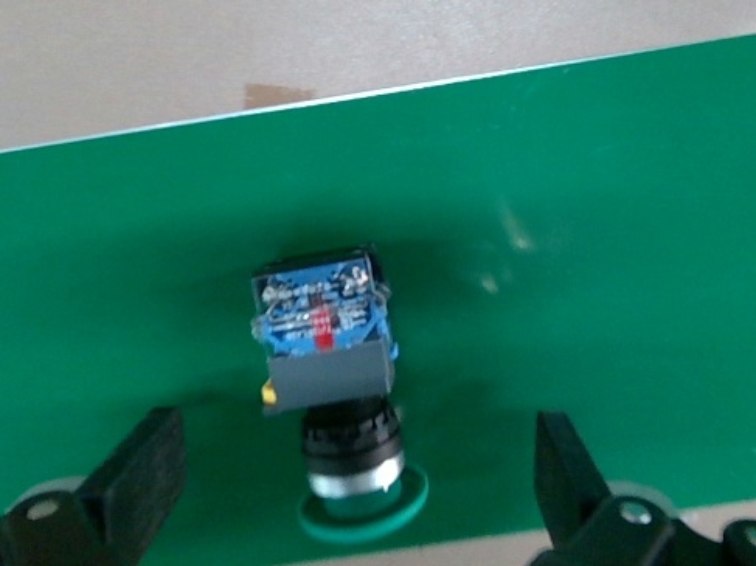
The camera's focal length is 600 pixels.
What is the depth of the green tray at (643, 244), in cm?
19.1
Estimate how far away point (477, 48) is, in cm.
24.5
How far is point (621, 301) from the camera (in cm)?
18.6
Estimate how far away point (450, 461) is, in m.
0.191
